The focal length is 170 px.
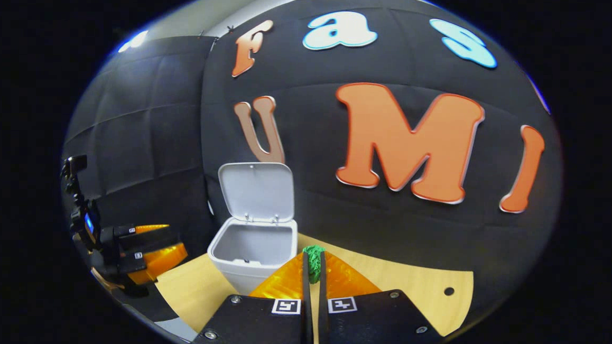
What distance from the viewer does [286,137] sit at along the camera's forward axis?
547 millimetres

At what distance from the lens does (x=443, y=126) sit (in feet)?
0.955

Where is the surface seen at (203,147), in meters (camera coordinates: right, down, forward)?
(-0.564, -0.163, 0.794)

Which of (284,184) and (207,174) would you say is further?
(207,174)

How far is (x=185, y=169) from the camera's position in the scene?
0.740 metres

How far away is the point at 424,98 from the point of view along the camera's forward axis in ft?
0.969

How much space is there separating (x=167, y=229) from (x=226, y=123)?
0.663 m

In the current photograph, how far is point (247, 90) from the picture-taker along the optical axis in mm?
535

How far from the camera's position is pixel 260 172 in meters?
0.391

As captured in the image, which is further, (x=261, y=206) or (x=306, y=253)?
(x=261, y=206)

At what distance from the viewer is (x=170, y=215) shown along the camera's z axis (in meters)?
0.625

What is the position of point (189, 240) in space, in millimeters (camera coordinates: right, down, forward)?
(-647, 416, 696)

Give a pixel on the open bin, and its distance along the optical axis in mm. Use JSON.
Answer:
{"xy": [251, 256], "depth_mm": 487}

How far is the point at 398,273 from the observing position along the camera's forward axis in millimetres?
458

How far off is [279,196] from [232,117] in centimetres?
44.1

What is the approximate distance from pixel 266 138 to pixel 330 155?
0.757 ft

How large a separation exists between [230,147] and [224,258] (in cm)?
50.6

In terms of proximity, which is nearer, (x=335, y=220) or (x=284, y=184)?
(x=284, y=184)
